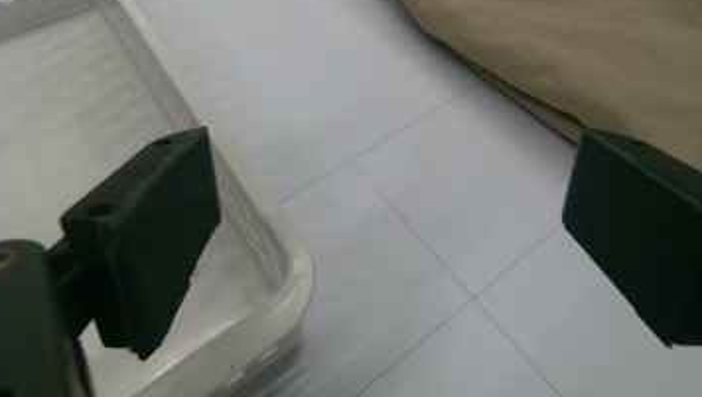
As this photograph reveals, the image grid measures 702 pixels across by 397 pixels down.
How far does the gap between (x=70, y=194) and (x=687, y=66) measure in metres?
0.31

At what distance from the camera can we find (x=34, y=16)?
27.2 centimetres

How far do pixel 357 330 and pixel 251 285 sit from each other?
0.05 m

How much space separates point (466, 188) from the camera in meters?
0.22

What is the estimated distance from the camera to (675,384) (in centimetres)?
17.1

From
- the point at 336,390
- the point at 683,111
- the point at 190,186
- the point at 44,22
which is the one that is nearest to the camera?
the point at 190,186

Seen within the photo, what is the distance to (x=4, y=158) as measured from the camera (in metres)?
0.22

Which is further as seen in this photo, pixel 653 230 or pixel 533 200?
pixel 533 200

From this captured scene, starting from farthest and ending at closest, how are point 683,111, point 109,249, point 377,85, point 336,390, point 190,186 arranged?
point 377,85, point 683,111, point 336,390, point 190,186, point 109,249

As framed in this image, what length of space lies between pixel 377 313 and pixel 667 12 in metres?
0.23

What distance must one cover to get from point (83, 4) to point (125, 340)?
0.29 metres

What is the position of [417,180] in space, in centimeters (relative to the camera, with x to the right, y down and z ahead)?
(3.4, -0.9, 22.0)

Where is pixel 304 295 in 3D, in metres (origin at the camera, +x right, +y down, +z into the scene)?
(-0.011, 0.024, 0.107)

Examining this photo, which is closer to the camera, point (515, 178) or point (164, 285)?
point (164, 285)

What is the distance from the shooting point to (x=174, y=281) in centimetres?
8.2

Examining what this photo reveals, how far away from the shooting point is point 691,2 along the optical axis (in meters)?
0.23

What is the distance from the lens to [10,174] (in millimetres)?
218

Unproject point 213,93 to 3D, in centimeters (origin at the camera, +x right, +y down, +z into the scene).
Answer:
(-7.9, -6.0, 24.8)

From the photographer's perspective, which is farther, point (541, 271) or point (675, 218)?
point (541, 271)

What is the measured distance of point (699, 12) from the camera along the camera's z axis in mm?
232

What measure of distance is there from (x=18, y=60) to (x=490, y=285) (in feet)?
0.97

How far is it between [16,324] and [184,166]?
0.04 metres

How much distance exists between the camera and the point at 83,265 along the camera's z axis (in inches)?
2.65
